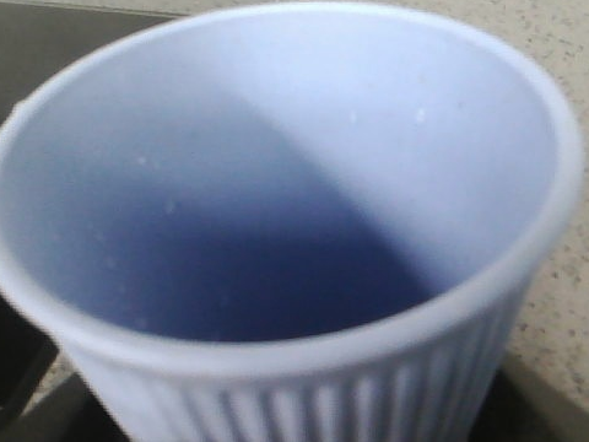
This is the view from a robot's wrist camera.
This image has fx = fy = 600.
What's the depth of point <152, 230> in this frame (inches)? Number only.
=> 4.6
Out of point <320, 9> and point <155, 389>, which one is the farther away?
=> point <320, 9>
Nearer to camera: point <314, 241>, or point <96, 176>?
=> point <96, 176>
